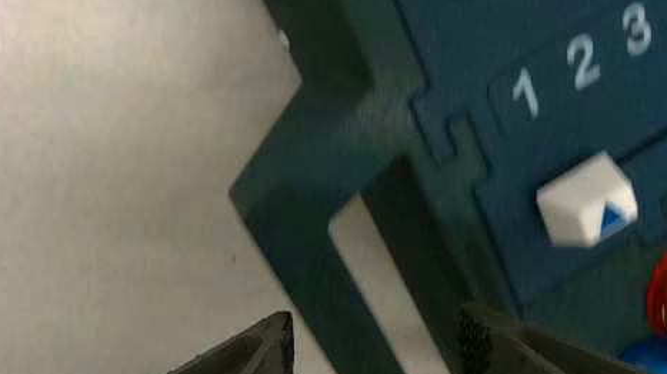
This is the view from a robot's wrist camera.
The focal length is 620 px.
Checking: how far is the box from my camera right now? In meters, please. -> 0.124 m.
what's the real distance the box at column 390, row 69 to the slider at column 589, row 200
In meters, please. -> 0.052 m.
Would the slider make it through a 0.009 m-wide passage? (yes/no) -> No.
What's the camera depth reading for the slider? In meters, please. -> 0.134 m.
